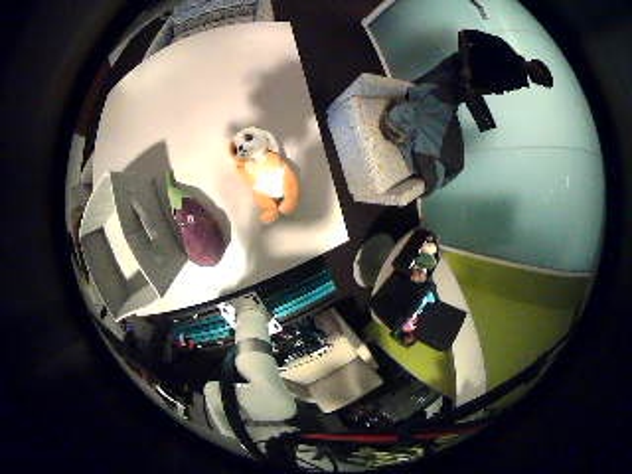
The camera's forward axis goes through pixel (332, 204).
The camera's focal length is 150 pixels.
What's the depth to the point at (332, 105)? (in feet)

I'd say 3.2 ft.

What depth does the camera see the point at (344, 277) at? (in feet)

Roughly 4.5 ft from the viewpoint.

What's the spatial distance between the point at (340, 143) and the point at (382, 210)? (in feet)

~2.8 ft

